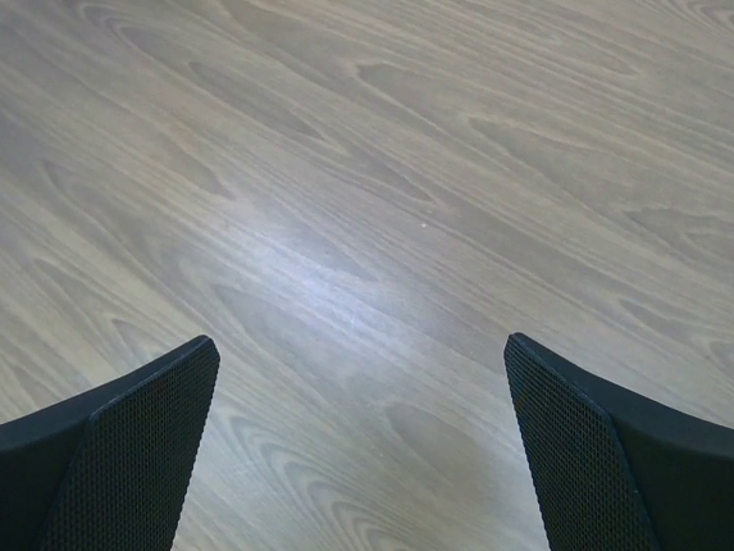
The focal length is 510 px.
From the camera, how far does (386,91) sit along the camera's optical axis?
0.411 metres

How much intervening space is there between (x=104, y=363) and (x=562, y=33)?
438 millimetres

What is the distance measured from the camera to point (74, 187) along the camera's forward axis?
0.438 m

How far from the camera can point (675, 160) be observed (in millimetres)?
349

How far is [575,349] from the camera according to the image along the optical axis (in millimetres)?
322

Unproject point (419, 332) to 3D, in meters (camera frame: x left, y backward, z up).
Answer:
(-0.036, -0.343, -0.039)

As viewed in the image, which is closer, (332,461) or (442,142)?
(332,461)

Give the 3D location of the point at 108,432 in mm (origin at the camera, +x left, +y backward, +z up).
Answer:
(47, -92, -29)

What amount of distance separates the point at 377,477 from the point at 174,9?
457 millimetres

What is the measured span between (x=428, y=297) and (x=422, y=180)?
92mm

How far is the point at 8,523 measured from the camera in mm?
68

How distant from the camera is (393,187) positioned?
38.2 centimetres

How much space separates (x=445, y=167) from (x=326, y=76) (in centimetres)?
13.5

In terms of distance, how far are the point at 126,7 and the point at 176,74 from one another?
112 millimetres

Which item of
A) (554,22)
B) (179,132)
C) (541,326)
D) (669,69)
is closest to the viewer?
(541,326)

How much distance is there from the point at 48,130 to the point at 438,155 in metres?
0.358

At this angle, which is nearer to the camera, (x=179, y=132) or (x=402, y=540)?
(x=402, y=540)

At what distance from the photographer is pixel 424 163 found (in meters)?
0.384

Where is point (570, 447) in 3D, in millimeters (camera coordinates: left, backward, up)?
(-41, -101, -35)

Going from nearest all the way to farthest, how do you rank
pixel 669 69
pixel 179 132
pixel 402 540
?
pixel 402 540, pixel 669 69, pixel 179 132

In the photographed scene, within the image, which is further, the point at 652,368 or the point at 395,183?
the point at 395,183

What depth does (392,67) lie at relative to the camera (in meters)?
0.417

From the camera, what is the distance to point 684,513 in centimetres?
6.2
